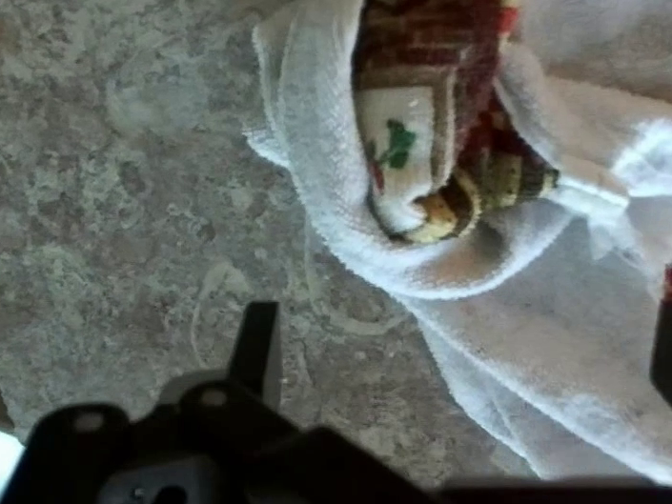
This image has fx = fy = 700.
camera depth of point [233, 149]:
31 cm
straight-line distance point [356, 292] to point [319, 314]:
2 cm
point [319, 314] z distance from camera:
34 cm
point [356, 292] distance to camera:
33 cm
point [143, 110] distance from viewpoint:
31 cm
Distance (point [233, 149], point [135, 257]):
8 cm
measured depth of point [135, 257]:
34 cm
closer: point [660, 382] or point [152, 109]:
point [660, 382]
